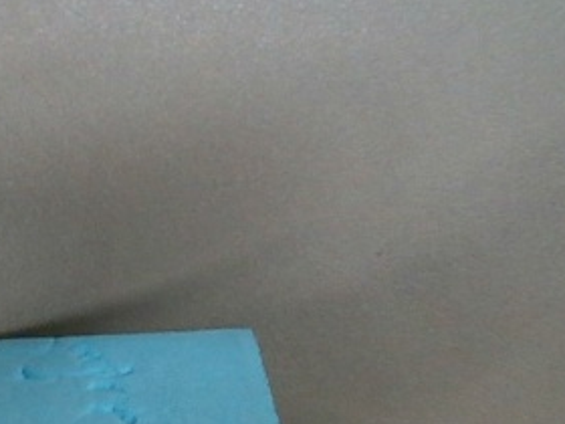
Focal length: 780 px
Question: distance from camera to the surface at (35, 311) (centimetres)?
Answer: 15.8 centimeters

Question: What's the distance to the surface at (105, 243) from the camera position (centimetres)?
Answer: 15.7 centimeters

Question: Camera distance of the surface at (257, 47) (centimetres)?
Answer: 15.3 centimeters

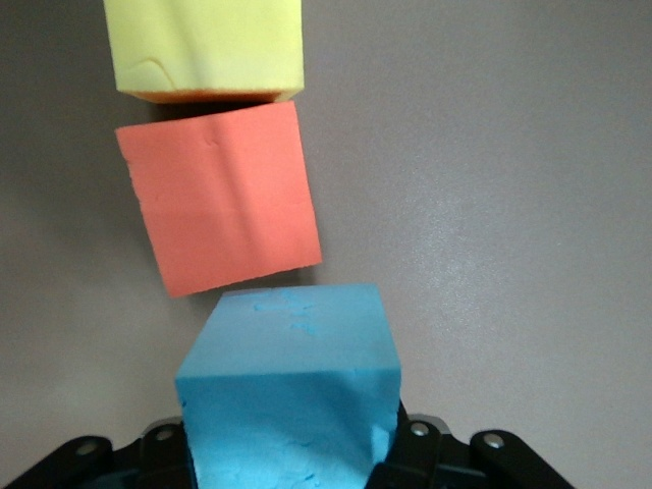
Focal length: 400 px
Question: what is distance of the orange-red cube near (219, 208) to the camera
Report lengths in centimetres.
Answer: 14.0 centimeters

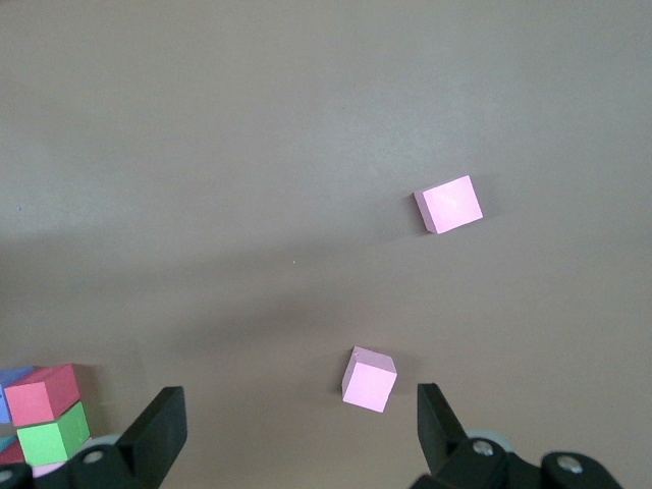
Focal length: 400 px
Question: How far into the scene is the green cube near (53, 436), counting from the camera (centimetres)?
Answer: 57.2 centimeters

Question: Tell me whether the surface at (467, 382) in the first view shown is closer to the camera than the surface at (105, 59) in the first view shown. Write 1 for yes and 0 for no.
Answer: 0

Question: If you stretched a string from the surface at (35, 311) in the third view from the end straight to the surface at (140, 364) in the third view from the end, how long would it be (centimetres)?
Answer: 2.8 centimeters

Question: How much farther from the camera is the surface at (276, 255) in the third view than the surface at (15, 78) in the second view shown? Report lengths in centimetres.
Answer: 39.8 centimeters

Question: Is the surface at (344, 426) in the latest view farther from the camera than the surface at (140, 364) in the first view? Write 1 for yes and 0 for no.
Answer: 1

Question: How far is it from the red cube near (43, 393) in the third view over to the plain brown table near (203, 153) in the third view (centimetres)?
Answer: 41.4 centimeters

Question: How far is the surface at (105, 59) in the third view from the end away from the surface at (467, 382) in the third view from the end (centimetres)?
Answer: 10.4 centimeters

